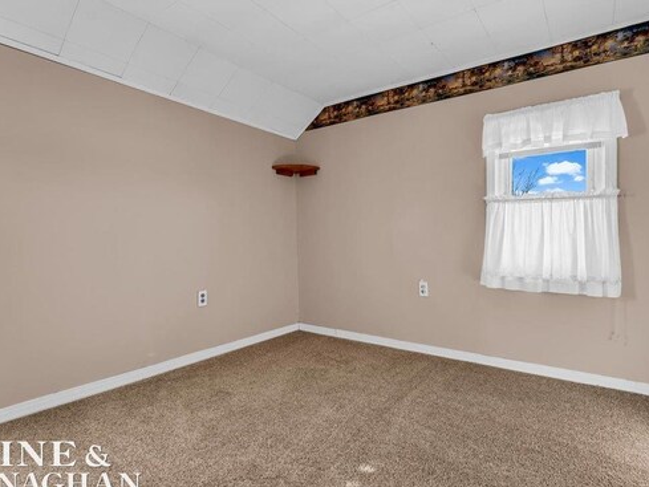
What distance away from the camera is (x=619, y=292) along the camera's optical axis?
210 centimetres

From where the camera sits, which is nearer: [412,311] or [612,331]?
[612,331]

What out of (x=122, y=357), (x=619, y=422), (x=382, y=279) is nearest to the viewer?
(x=619, y=422)

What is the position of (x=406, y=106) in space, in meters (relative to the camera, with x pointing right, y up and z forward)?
(0.73, 1.20, 3.12)

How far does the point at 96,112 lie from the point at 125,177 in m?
0.44

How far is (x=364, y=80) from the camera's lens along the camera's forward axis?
10.2ft

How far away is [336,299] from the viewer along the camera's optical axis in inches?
144

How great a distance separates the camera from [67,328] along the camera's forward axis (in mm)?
2455

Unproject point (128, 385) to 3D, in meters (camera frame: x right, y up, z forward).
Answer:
(-1.33, -0.97, 2.65)

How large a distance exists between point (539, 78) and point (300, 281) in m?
2.81

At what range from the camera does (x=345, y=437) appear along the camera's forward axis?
1854 mm

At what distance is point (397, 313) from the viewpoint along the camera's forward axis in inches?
128

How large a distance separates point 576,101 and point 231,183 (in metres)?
2.73

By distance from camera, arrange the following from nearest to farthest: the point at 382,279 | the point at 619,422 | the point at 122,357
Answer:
the point at 619,422
the point at 122,357
the point at 382,279

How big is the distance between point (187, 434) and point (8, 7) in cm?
242

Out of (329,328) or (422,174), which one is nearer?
(422,174)

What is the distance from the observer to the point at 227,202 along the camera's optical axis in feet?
10.9

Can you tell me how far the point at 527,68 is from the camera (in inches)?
98.1

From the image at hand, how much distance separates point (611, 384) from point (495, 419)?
0.97 m

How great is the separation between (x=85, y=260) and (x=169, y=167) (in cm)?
88

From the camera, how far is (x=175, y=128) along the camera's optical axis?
2.96m

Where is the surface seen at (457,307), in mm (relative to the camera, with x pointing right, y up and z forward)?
(1091, -518, 2888)

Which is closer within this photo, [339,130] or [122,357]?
[122,357]
